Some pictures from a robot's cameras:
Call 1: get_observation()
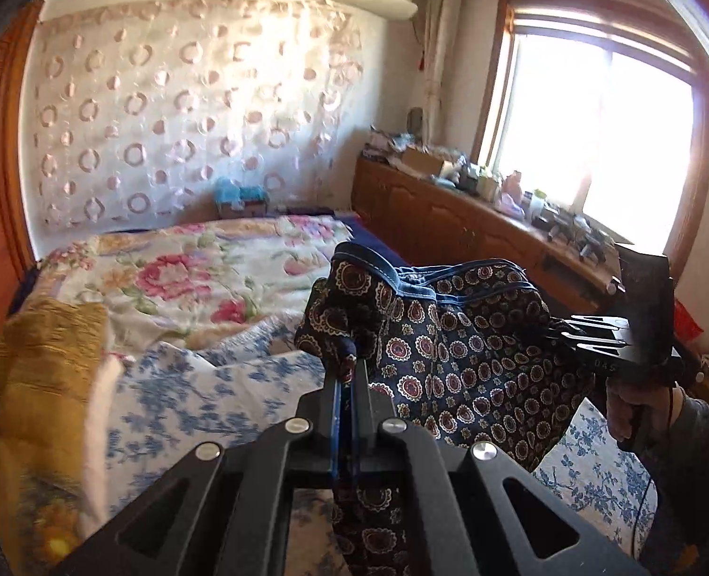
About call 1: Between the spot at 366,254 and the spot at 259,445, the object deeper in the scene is the spot at 366,254.
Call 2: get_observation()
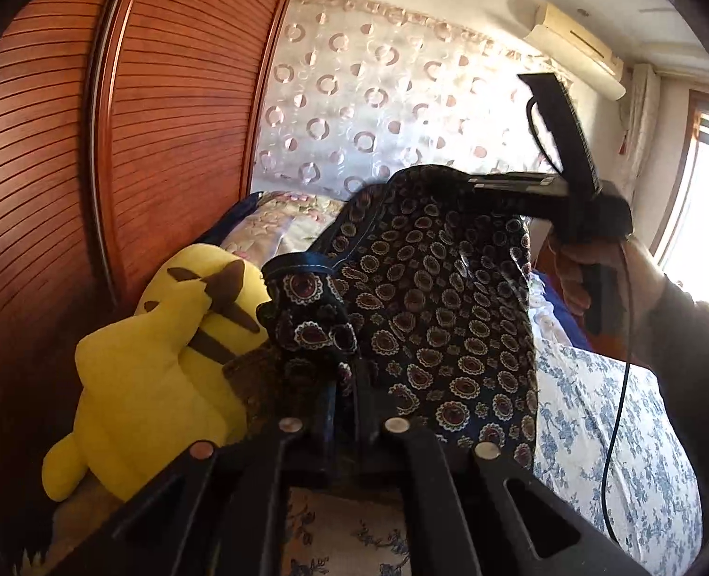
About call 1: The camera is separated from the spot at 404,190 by 1.751 metres.
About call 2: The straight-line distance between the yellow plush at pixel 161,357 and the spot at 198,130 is 0.649 metres.
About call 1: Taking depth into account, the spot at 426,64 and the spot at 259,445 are 2.329 metres apart.
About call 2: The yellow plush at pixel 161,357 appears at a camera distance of 0.225 metres.
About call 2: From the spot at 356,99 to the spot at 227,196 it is 1.192 metres.
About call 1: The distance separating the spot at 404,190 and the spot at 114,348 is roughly 1.705 metres.
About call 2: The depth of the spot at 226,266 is 0.339 metres.
